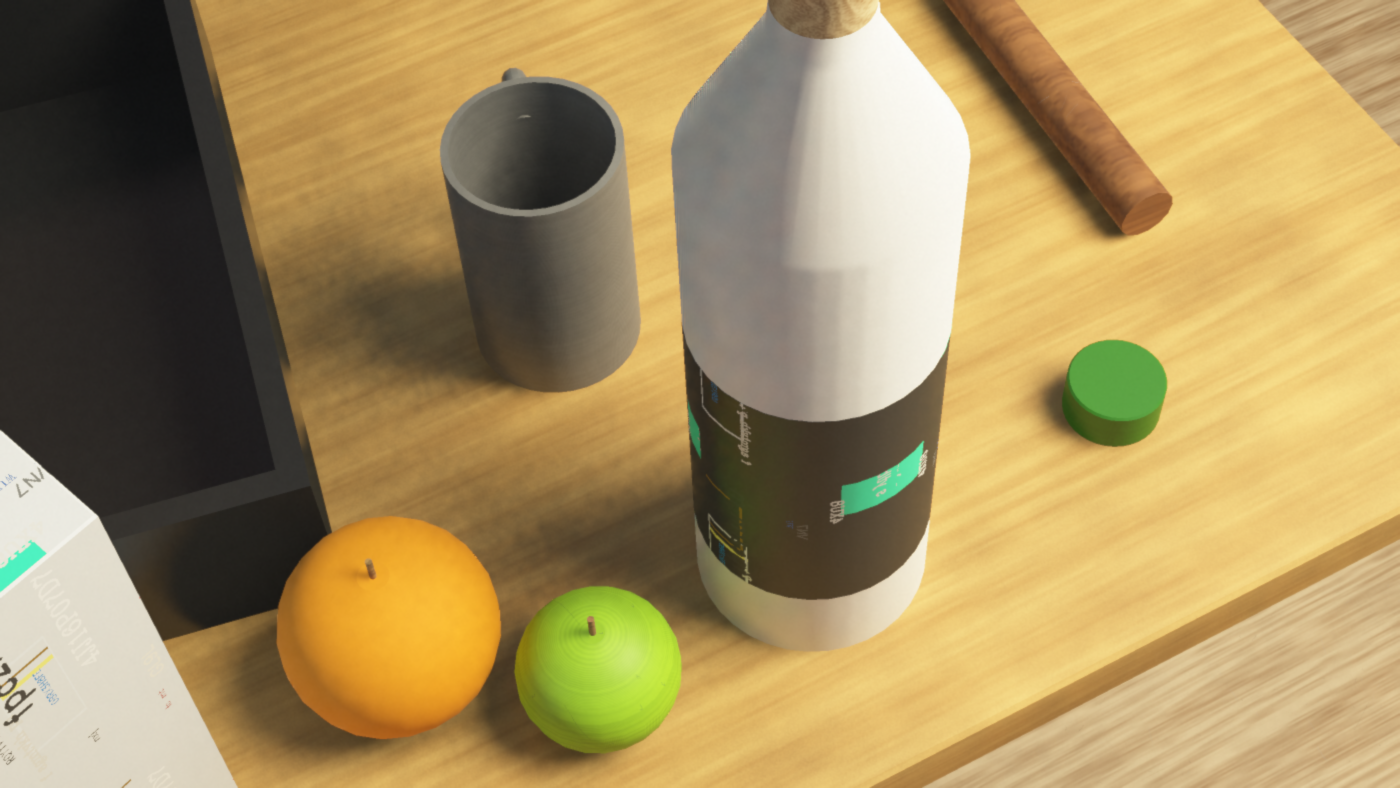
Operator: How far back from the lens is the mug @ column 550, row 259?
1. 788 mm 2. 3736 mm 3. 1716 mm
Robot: 1.
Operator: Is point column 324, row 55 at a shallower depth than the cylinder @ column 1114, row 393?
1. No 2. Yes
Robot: 1.
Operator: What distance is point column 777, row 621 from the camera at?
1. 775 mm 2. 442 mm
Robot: 1.
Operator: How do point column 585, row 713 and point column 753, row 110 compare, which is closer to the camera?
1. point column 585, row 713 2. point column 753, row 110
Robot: 2.
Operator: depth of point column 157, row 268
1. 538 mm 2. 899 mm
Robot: 2.
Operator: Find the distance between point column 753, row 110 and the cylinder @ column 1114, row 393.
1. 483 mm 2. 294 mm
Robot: 2.
